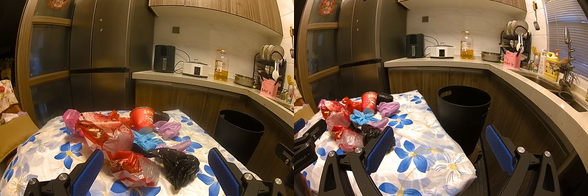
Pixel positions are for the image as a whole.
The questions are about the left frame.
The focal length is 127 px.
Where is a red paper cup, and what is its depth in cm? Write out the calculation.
Position in the image: (142, 119)
Endpoints: (132, 120), (153, 120)
Size in pixels = 153 - 132 = 21 px
Actual size ≈ 6.9 cm
Depth = focal length · actual size / size in pixels = 127 · 6.9 / 21 = 41.7 cm
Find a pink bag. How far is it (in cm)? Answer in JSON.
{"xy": [71, 120], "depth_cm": 30.5}
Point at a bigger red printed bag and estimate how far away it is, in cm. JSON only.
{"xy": [102, 134], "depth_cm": 23.7}
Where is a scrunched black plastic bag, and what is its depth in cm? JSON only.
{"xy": [179, 167], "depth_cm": 23.4}
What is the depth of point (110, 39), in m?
0.829
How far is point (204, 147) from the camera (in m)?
0.373
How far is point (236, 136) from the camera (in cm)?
37.1
